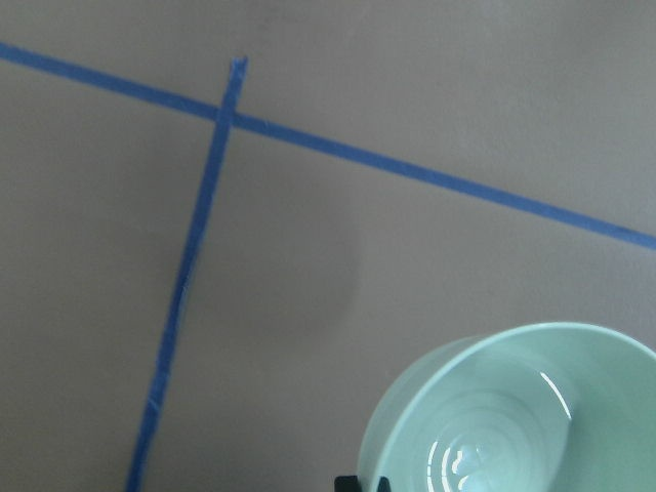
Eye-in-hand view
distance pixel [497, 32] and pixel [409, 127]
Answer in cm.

Around 10 centimetres, point to point.

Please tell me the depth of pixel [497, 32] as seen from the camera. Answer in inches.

Around 14 inches.

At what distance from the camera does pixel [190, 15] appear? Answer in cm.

The camera is 31 centimetres from pixel [190, 15].

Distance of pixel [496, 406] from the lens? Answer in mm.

Its depth is about 212 millimetres.

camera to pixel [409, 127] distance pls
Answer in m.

The camera is 0.33 metres from pixel [409, 127].

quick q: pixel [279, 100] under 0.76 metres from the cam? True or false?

true

